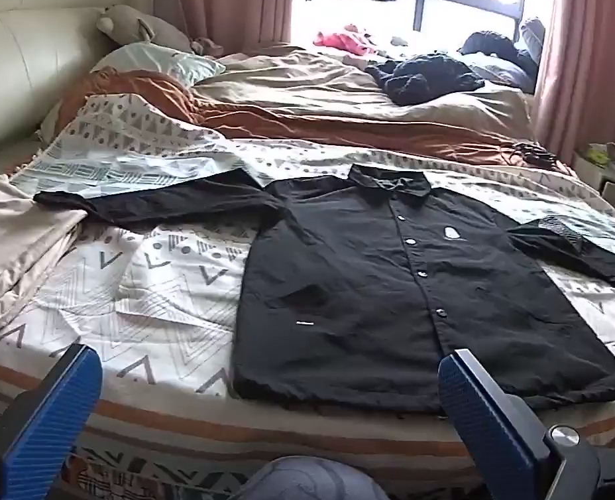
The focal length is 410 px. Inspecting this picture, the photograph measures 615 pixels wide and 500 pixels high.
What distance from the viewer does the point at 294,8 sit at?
157.2 centimetres

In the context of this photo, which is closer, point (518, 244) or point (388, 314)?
point (388, 314)

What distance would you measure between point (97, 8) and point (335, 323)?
1431mm

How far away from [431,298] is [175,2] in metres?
1.698

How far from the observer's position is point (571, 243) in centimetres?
72.4

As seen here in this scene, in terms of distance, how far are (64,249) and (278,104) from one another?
0.891 meters

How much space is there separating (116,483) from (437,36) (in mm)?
2800

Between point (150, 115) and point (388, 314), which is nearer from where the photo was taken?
point (388, 314)

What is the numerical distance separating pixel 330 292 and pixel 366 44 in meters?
1.787

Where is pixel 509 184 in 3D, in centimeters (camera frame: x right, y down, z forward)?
(57.0, -17.5, 104.2)

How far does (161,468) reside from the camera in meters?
0.356

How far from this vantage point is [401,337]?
17.33 inches

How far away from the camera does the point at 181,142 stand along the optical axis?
967 millimetres

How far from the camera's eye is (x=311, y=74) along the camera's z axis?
1510 mm

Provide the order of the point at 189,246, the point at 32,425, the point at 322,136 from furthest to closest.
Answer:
the point at 322,136, the point at 189,246, the point at 32,425

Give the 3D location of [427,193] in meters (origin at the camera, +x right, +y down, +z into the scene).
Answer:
(0.255, -0.117, 0.840)

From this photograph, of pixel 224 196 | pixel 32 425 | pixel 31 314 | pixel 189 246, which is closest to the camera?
pixel 32 425

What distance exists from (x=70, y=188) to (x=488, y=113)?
52.77 inches

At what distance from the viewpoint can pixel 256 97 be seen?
1.278 m

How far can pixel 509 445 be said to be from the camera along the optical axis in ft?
0.270

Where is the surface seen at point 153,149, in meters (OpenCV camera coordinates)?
(-0.378, -0.248, 0.941)

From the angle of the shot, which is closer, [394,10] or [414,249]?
[414,249]

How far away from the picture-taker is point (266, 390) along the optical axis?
1.138ft
